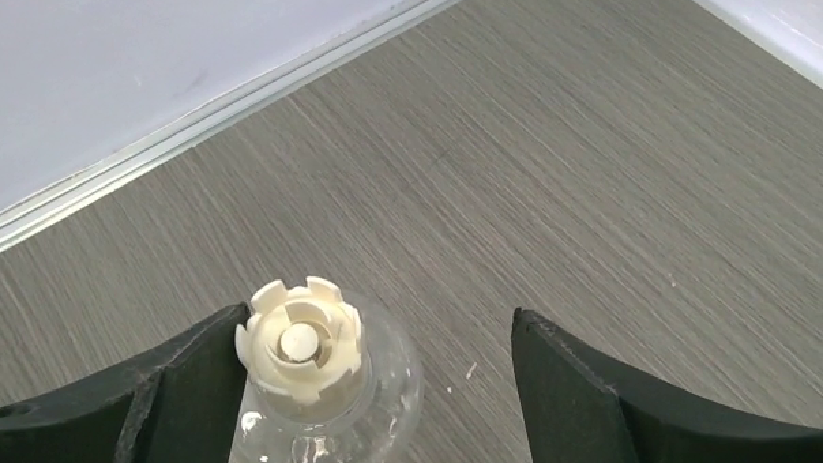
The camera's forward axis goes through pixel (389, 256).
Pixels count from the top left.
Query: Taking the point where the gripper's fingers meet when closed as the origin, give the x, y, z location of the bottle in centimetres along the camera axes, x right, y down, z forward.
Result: [-1.0, 1.4, -2.5]
